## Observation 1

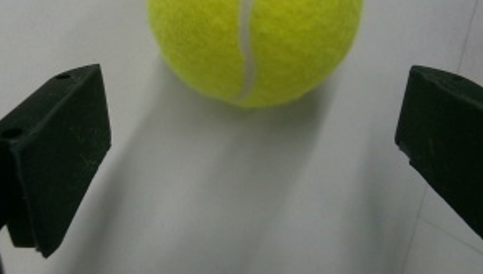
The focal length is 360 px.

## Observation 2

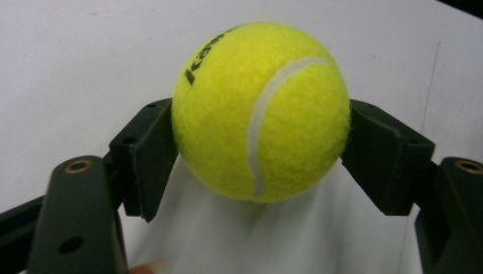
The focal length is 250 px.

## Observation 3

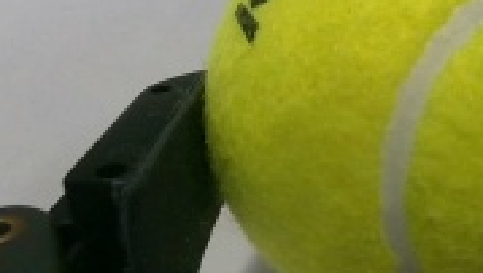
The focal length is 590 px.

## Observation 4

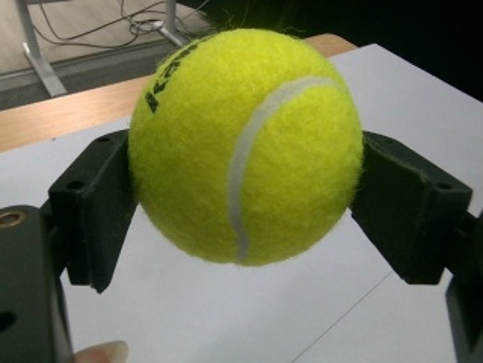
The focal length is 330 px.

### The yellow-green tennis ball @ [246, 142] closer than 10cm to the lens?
yes

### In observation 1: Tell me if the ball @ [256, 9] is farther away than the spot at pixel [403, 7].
no

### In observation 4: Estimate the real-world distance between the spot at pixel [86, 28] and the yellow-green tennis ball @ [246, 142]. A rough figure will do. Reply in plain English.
Straight line: 237cm.

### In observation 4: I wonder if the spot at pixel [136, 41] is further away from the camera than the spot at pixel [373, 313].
yes

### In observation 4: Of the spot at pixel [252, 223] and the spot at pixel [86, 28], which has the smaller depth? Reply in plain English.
The spot at pixel [252, 223].

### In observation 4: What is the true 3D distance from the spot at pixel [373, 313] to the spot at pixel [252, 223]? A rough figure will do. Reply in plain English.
~23cm

